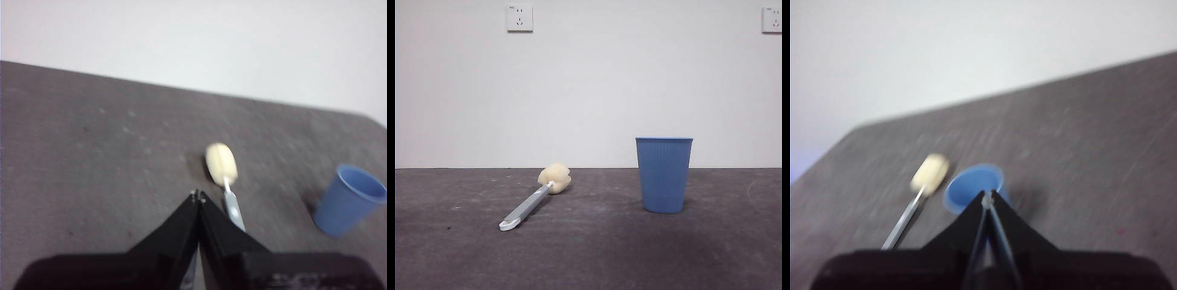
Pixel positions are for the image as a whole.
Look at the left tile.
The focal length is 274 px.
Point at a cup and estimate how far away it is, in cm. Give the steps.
Position in the image: (351, 201)
Endpoints: (332, 236), (368, 173)
Apparent size = √((368 − 332)² + (236 − 173)²) = 73 px
True size ≈ 12.3 cm
Depth = focal length × true size ÷ apparent size = 274 × 12.3 ÷ 73 = 46.2 cm
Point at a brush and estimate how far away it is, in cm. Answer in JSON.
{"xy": [221, 172], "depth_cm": 48.3}
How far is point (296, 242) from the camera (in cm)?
43.9
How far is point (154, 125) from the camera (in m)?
0.61
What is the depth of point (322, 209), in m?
0.47
